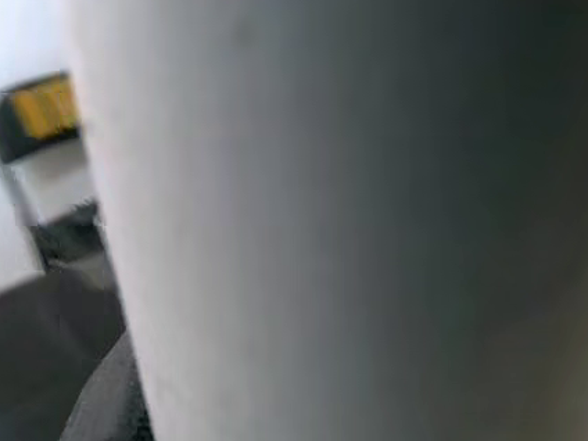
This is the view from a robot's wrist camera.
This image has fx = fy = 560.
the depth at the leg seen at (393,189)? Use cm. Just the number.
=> 4.3
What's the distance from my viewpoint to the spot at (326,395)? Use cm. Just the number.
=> 5.2
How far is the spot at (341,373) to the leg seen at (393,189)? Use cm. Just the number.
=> 1.8
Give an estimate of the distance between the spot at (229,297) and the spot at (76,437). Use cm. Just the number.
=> 2.9
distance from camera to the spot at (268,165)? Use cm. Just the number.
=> 4.4
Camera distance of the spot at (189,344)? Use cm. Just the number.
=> 5.6
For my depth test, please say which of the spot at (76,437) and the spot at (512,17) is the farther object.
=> spot at (76,437)
